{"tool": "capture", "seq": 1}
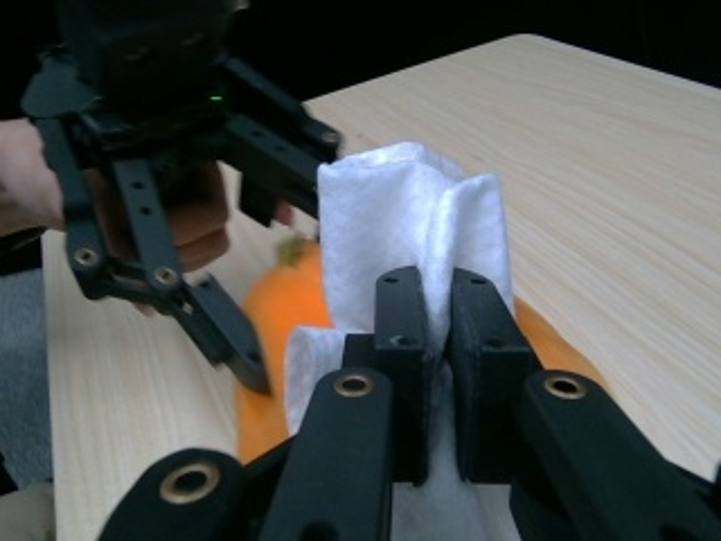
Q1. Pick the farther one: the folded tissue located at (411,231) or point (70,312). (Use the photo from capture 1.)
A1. point (70,312)

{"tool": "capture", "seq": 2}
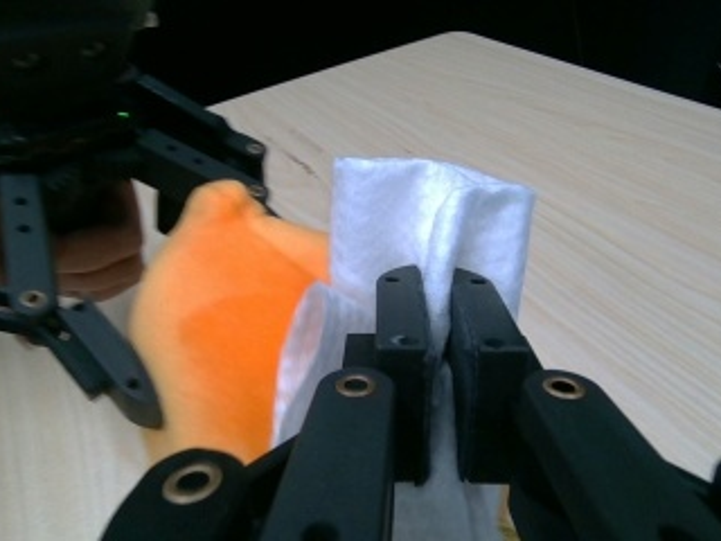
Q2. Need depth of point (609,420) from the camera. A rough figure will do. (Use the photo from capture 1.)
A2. around 60 millimeters

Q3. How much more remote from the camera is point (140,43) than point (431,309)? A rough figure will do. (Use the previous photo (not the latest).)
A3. around 60 millimeters

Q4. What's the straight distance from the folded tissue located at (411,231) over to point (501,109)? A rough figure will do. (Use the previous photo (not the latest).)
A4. around 422 millimeters

